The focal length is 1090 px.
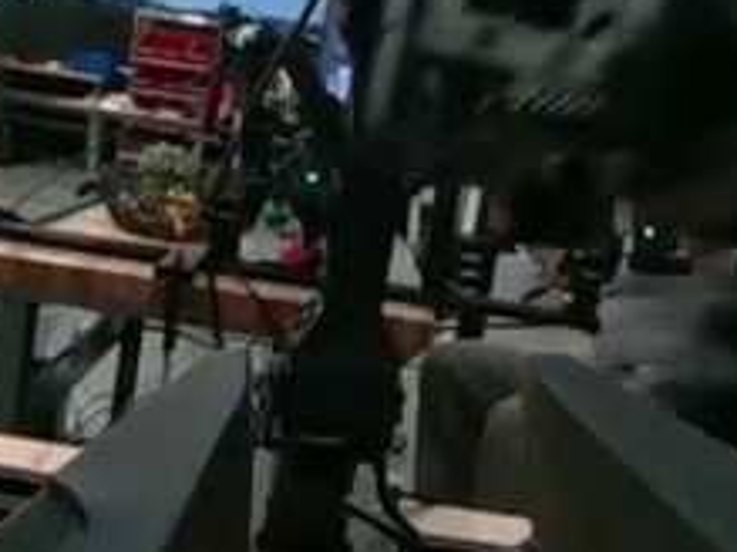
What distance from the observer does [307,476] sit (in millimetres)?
720

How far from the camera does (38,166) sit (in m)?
5.712

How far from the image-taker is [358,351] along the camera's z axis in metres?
0.691

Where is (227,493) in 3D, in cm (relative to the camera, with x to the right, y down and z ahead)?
(-1.1, 1.7, 8.6)

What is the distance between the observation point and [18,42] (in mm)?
5543

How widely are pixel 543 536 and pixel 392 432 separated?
62.0 centimetres

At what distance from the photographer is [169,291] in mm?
1704

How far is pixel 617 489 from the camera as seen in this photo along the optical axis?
0.274ft

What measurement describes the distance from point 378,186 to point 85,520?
58.9 centimetres

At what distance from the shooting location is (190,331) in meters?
1.772

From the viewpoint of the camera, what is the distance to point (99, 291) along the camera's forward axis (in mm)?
1718

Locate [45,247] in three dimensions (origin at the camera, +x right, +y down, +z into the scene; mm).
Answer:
(-546, -49, 1809)

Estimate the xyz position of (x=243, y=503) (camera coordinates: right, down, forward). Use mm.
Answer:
(-11, 20, 95)

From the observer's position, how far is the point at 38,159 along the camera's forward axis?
18.733ft
